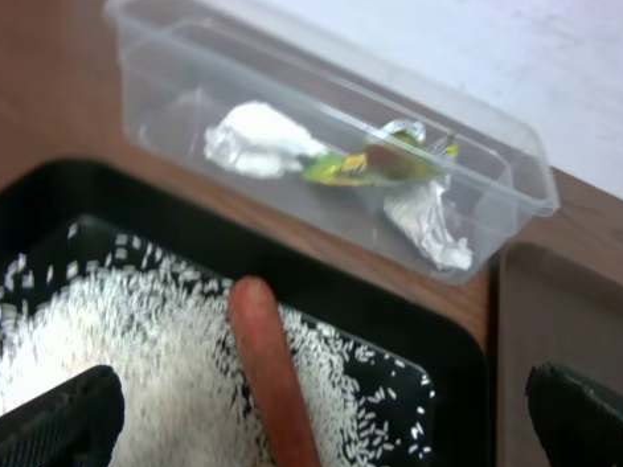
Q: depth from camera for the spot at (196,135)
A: 31.6cm
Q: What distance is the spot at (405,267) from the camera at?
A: 33.2cm
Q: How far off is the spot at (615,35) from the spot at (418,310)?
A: 43.5cm
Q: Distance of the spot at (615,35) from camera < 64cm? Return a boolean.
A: True
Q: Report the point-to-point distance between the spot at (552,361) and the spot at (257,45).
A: 34.9cm
